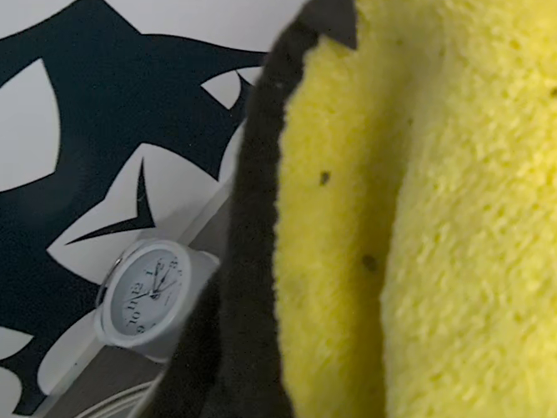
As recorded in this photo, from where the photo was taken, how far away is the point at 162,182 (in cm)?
55.7

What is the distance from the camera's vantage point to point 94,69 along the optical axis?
0.49m

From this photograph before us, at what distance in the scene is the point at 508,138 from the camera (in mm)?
62

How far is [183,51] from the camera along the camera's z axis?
1.686 ft

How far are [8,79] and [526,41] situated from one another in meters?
0.45

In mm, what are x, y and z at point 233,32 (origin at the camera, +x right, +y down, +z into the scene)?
(-33, -144, 529)

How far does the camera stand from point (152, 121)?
0.53 meters

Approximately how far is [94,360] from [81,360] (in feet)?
0.11

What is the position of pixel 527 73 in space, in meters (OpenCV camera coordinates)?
(0.029, -0.016, 0.062)

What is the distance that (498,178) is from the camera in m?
0.06

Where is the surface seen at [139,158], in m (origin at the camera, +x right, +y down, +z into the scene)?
(-0.104, -0.040, 0.537)

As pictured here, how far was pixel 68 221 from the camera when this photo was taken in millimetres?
529

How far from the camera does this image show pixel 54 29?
46.1cm

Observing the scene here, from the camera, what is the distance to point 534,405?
5.8 centimetres

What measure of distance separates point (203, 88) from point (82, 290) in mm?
189
